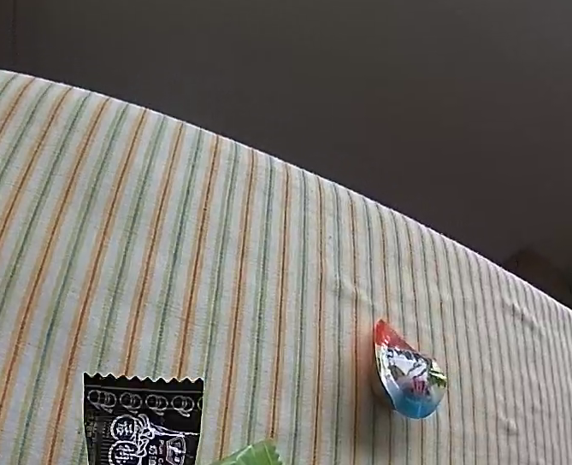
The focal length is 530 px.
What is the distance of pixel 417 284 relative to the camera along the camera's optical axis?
0.268 meters

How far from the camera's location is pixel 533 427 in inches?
10.30

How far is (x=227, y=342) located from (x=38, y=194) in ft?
0.307

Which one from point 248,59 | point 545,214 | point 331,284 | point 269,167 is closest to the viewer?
point 331,284

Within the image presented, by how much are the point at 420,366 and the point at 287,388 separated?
0.059 meters

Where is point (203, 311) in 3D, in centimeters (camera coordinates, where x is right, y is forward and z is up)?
(-3.1, 19.4, -3.0)

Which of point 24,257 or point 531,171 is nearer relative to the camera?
point 24,257

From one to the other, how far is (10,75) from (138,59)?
1.384 ft

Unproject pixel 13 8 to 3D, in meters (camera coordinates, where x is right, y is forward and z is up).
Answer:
(-0.303, 0.545, 0.294)

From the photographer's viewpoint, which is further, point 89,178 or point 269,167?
point 269,167

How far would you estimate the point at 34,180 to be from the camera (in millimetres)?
193

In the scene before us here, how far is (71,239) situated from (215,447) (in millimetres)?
93

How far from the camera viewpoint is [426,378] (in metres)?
0.209

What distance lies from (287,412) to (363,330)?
0.197 ft

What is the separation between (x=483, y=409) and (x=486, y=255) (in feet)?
2.251

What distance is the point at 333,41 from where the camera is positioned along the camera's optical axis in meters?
0.606

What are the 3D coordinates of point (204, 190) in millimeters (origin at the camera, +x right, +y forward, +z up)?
(-35, 231, 19)

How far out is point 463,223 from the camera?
82.6 cm

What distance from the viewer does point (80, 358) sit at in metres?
0.160

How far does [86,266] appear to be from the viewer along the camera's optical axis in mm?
181

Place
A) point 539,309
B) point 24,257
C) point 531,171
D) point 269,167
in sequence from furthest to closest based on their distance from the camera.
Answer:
point 531,171, point 539,309, point 269,167, point 24,257

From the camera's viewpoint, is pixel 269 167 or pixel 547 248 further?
pixel 547 248

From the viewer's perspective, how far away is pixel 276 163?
26.8 cm
